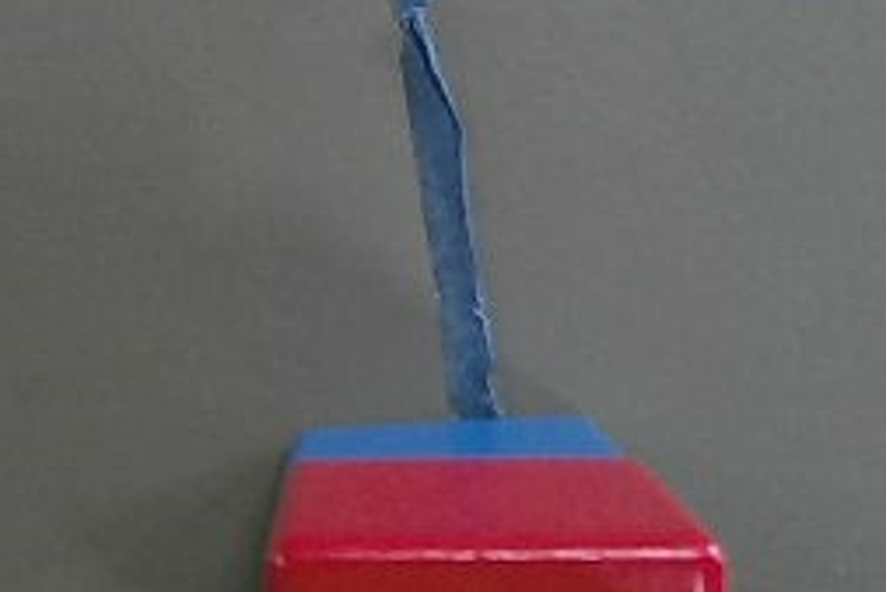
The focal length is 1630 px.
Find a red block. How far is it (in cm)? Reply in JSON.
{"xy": [411, 569], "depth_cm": 17.7}
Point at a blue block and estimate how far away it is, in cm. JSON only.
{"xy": [530, 436], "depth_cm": 25.2}
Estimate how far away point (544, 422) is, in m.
0.267
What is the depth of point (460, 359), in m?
0.273
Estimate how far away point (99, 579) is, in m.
0.274
